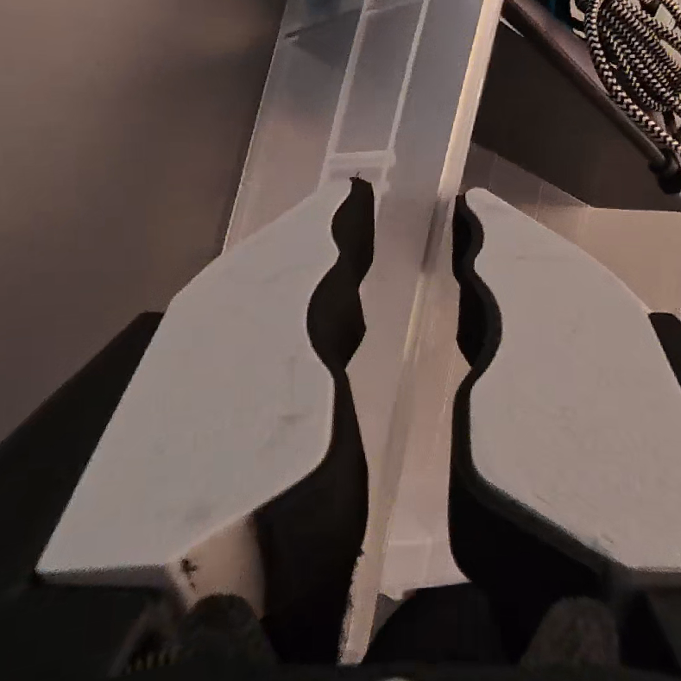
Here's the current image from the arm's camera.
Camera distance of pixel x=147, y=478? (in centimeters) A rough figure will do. 8 cm
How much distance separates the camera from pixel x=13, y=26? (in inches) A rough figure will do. 7 in
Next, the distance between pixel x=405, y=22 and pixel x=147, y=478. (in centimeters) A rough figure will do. 11 cm
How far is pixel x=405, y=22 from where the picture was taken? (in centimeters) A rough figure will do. 14 cm
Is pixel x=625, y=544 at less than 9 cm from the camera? yep
